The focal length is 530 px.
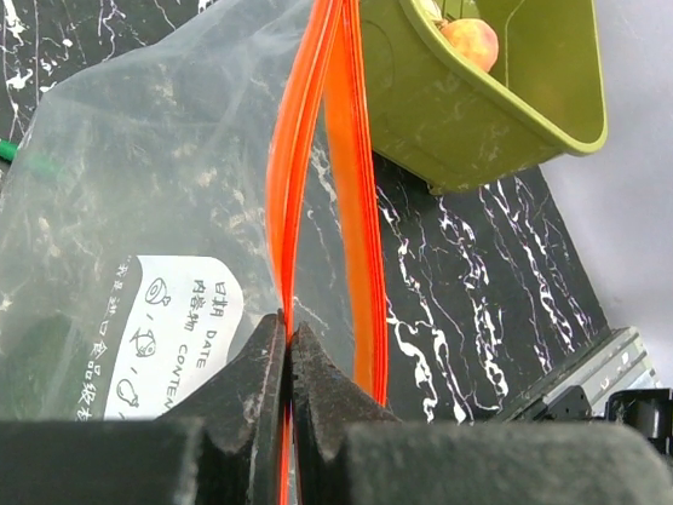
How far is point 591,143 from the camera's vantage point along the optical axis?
0.50 meters

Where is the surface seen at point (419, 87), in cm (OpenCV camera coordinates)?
(6.7, -13.4, 43.5)

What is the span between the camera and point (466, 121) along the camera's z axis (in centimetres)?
46.2

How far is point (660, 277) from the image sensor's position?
2.381 ft

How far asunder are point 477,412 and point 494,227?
22.9cm

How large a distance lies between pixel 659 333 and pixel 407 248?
1.432 ft

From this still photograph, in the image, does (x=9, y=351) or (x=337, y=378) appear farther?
(x=9, y=351)

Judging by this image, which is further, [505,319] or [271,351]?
[505,319]

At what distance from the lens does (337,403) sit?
0.275 feet

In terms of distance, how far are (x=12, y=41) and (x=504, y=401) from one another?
559 mm

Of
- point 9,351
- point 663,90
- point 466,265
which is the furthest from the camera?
point 663,90

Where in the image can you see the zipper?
[294, 124]

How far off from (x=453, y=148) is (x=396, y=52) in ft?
0.39

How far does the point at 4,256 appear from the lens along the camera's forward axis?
1.061ft

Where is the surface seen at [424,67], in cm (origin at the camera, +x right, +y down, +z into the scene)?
(6.7, -14.4, 41.5)

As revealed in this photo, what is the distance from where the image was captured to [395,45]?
0.42 metres

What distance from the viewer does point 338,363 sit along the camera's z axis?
1.490 feet

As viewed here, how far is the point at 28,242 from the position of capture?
339 millimetres
